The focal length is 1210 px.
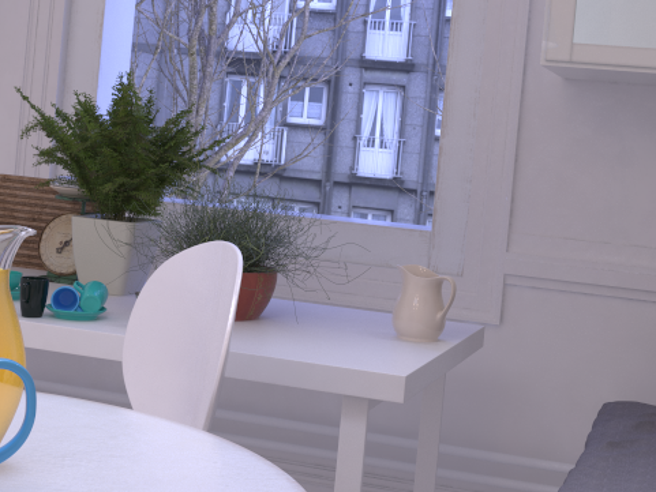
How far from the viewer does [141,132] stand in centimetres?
277

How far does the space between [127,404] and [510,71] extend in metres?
1.39

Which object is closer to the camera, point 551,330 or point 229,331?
point 229,331

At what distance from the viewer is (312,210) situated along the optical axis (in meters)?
6.81

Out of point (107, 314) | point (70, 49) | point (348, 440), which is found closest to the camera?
point (348, 440)

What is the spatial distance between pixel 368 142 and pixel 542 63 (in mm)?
4026

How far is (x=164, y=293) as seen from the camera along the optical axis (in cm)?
211

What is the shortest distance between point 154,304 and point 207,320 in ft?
0.51

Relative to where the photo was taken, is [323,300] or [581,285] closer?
[581,285]

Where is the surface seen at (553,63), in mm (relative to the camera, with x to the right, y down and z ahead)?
(505, -409, 2668)

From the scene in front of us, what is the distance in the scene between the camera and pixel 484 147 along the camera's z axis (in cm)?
312

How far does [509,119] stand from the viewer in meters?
3.08

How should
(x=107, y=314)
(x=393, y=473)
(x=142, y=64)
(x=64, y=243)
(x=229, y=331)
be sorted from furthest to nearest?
(x=142, y=64) → (x=393, y=473) → (x=64, y=243) → (x=107, y=314) → (x=229, y=331)

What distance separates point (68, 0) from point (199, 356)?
1.81 meters

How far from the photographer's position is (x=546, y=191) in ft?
10.1

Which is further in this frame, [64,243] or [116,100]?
[64,243]

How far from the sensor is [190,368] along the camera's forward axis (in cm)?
204

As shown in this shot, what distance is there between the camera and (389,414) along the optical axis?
324cm

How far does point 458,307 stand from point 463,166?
369mm

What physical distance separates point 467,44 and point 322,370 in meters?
1.26

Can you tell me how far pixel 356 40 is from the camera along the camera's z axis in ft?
21.9

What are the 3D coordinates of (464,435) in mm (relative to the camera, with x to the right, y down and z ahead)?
(356, 491, 3179)

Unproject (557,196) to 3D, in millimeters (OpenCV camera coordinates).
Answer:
(586, -125, 3067)
